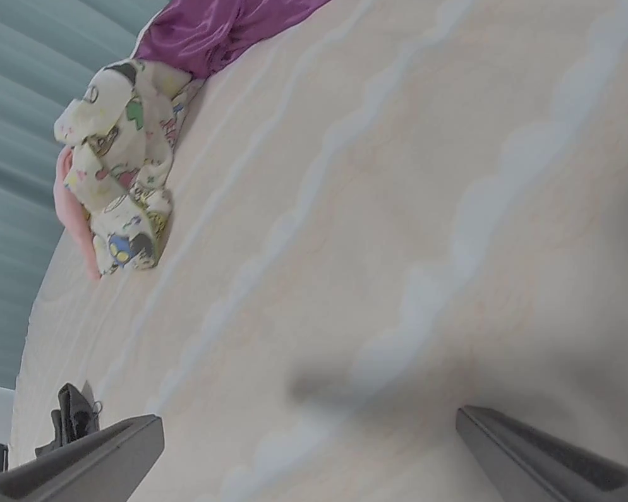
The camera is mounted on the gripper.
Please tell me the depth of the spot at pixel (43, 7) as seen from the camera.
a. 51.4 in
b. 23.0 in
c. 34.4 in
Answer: c. 34.4 in
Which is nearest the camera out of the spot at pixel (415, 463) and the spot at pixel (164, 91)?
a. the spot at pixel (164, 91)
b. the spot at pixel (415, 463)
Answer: b. the spot at pixel (415, 463)
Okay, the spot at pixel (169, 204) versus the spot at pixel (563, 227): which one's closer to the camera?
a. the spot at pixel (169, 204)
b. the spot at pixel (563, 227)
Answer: b. the spot at pixel (563, 227)
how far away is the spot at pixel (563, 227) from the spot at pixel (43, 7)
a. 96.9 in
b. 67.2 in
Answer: b. 67.2 in
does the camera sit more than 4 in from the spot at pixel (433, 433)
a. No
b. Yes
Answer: a. No
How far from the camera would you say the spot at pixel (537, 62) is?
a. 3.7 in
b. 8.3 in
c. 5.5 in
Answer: a. 3.7 in
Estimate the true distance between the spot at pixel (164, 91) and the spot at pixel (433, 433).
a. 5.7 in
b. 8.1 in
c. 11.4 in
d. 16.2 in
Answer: d. 16.2 in
